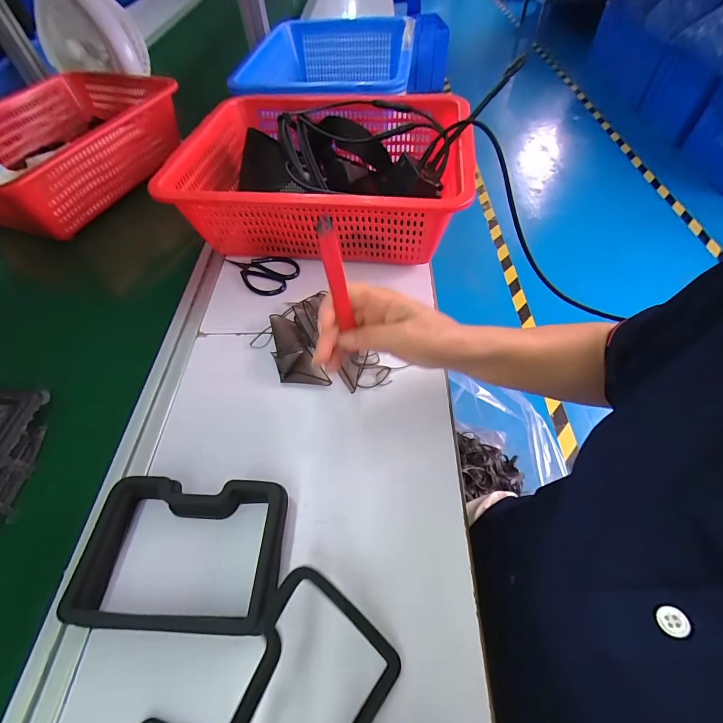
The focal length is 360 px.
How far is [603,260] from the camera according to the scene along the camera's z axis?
5.644ft

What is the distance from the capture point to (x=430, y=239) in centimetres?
44.5

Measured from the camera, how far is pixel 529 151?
189.9 cm

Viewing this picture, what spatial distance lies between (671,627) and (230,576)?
285mm

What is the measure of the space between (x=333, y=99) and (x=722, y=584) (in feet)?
2.176

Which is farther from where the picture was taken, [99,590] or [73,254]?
[73,254]

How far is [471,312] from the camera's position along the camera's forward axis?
5.135 ft

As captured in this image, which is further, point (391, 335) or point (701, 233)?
point (701, 233)

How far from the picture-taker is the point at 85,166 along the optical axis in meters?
0.563

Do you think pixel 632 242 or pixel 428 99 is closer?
pixel 428 99

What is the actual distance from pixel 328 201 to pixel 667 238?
6.413 feet

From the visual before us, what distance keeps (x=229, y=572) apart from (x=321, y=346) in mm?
201

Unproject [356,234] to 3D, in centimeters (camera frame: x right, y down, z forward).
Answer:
(-0.6, -16.1, 45.9)

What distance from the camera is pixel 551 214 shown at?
1800 mm

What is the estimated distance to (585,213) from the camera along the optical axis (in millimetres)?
1786

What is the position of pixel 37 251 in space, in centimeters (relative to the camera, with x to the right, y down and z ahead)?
(-55.6, -18.9, 62.2)

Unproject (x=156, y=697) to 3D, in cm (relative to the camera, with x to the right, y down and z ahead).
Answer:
(-14.4, 23.7, 25.6)

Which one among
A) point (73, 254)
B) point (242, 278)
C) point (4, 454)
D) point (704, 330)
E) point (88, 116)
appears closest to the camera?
point (704, 330)

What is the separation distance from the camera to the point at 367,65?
2.661 ft

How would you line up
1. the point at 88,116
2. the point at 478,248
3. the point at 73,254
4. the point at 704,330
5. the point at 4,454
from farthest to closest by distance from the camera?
the point at 478,248, the point at 88,116, the point at 73,254, the point at 4,454, the point at 704,330

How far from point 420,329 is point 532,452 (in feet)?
2.232

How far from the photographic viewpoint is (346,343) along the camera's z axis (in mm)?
301

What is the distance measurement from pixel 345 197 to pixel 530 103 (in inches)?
99.71
